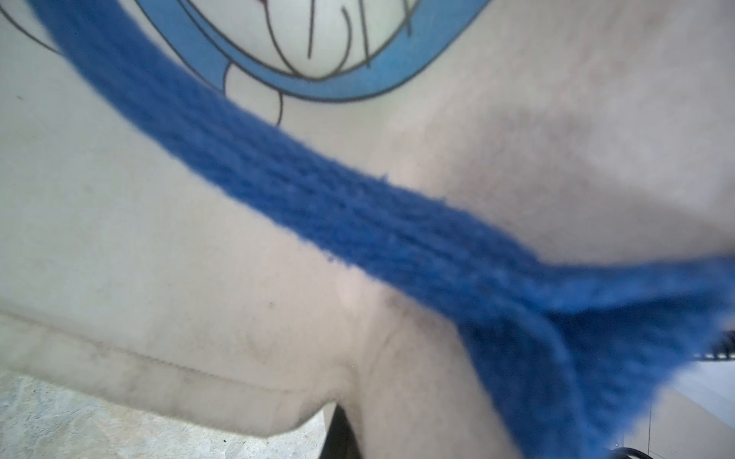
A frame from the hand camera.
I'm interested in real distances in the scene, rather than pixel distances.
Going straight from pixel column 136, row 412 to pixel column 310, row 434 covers 15.5 cm.
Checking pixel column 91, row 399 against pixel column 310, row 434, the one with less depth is pixel column 91, row 399.
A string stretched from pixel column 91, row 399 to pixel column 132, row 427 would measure 3.7 cm.
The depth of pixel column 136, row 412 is 20.6 cm.
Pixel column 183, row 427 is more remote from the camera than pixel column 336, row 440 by 15.5 cm.
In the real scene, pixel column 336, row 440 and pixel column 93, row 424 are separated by 25.4 cm, point to point.
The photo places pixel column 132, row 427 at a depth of 20.6 cm.
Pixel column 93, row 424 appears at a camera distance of 19.6 cm.
